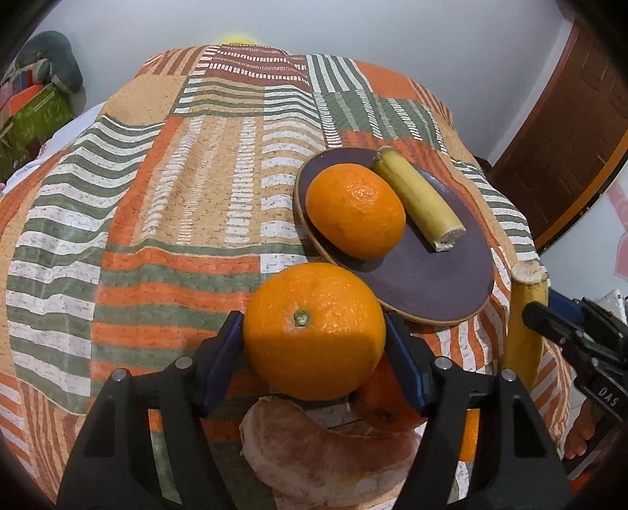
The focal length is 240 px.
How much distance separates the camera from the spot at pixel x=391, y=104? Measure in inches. 13.1 in
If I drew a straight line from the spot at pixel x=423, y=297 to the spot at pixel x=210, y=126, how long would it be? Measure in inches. 10.6 in
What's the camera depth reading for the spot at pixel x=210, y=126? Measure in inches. 8.9 in
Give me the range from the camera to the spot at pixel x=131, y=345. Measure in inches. 4.0 in
